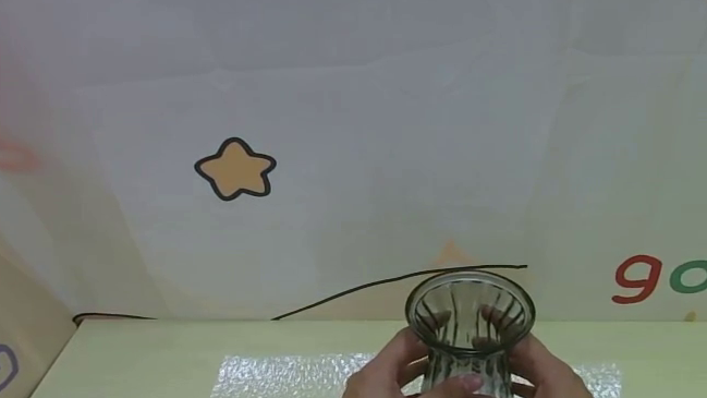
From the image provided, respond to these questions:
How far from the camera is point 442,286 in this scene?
0.45 metres

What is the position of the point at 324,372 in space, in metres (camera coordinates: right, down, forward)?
(-0.035, 0.234, 0.657)

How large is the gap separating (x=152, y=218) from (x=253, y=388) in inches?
9.99

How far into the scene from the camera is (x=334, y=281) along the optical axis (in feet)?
2.39

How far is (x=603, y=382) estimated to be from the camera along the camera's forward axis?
0.58m

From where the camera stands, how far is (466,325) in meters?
0.46

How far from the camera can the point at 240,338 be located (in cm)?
76.4

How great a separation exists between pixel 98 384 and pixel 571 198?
0.63 meters

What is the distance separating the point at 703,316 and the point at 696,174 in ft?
0.75

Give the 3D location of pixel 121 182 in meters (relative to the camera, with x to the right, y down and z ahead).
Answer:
(-0.259, -0.018, 0.657)

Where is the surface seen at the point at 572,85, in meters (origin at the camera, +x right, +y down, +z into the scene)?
(0.219, -0.125, 0.568)

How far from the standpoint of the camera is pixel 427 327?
428 mm

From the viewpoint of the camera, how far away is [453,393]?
0.41 m

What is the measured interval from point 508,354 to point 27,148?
54.7 centimetres

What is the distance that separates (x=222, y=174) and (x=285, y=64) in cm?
15.3

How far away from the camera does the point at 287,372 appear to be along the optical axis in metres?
0.66

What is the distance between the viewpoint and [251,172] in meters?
0.65
